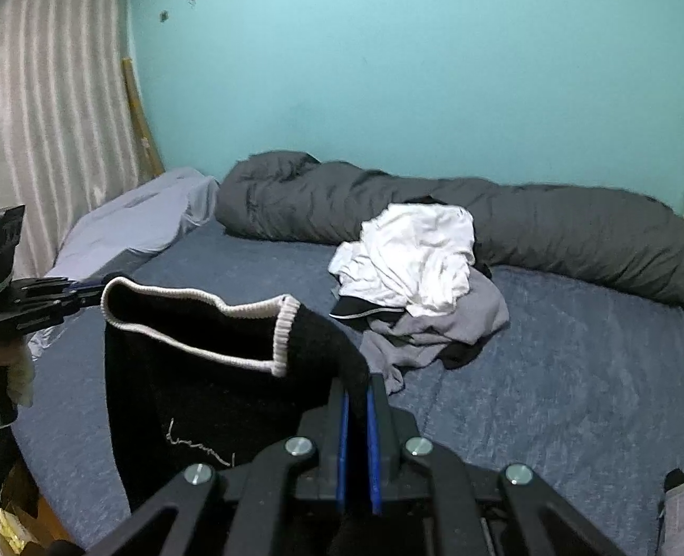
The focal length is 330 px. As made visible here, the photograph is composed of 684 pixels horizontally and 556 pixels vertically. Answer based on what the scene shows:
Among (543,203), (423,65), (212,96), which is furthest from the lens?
(212,96)

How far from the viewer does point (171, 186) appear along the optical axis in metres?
1.448

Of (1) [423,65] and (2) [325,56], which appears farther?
(2) [325,56]

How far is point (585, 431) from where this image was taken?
1.323 feet

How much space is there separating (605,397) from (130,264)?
147.5 centimetres

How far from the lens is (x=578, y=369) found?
518mm

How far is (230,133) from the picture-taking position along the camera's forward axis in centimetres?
146.4

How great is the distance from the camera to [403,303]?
647 mm

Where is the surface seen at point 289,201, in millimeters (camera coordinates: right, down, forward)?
(-172, -249, 1030)

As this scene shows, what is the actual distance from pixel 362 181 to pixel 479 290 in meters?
0.570

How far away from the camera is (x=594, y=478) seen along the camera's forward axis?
1.075ft

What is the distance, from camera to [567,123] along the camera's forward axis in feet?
2.672

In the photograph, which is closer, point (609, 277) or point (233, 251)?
point (609, 277)

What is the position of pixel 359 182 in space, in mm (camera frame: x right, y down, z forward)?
(57, -318, 1045)

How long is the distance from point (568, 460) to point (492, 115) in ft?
3.431

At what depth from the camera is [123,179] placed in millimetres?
1573

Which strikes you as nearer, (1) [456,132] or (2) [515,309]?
(2) [515,309]

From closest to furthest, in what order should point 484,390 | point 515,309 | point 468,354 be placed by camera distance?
1. point 484,390
2. point 468,354
3. point 515,309

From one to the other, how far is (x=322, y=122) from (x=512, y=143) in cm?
75.1

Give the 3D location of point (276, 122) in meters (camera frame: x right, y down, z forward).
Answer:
(-0.301, -0.707, 1.330)

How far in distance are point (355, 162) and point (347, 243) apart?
1.649ft

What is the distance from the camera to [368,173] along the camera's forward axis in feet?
3.599

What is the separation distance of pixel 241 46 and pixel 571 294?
160.7 cm
